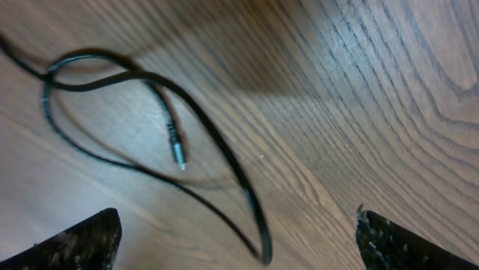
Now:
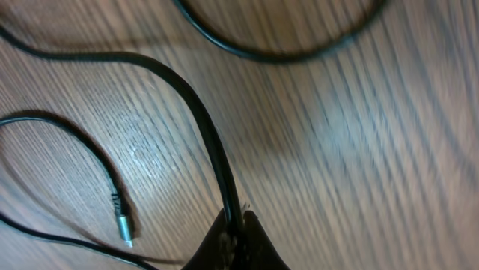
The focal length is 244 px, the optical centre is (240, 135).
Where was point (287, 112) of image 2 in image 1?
out of view
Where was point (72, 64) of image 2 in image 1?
out of view
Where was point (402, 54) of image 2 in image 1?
out of view
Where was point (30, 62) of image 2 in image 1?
out of view
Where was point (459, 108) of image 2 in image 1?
out of view
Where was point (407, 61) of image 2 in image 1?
out of view
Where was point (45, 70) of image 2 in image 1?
out of view
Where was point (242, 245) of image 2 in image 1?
on the gripper
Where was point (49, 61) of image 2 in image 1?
out of view
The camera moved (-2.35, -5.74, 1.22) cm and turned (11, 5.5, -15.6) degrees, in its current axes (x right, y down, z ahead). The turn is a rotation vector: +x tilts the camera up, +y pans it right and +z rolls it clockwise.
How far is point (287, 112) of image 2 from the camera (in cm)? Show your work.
Match in image 1: out of view, so can't triangulate
Depth by eye ~ 13.4 cm
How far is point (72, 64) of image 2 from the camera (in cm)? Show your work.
Match in image 1: out of view, so can't triangulate
Depth by eye ~ 14.0 cm
